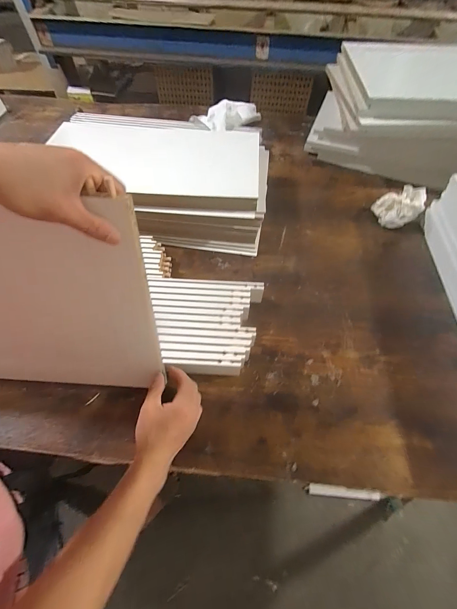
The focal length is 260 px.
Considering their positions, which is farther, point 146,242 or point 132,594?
point 132,594

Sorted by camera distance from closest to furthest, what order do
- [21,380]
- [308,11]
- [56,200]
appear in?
[56,200]
[21,380]
[308,11]

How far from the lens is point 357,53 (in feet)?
2.761

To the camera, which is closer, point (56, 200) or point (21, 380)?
point (56, 200)

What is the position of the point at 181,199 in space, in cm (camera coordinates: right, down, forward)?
(-10.7, -24.1, 60.5)

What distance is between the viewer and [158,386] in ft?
1.389

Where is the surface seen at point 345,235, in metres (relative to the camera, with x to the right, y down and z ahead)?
(0.310, -0.184, 0.702)

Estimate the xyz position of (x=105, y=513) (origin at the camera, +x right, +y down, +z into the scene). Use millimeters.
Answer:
(-149, 254, 321)

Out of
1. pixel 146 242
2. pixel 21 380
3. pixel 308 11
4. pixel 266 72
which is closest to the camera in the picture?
pixel 21 380

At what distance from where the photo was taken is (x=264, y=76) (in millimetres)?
1819

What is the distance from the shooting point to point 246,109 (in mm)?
998

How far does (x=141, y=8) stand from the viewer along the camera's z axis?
1640 mm

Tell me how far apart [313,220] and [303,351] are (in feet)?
1.293

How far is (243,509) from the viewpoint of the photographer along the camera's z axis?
114.3 centimetres

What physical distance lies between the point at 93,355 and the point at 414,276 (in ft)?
2.322

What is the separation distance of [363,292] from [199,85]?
2377 mm

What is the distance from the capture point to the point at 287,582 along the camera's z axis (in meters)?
0.976

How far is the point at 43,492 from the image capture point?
471 millimetres

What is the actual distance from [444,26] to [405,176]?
56.39 inches

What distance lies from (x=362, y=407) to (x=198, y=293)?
36.7 cm

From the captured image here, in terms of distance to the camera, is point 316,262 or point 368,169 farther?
point 368,169

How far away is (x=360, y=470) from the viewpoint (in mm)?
409

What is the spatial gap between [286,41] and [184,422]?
7.005 feet
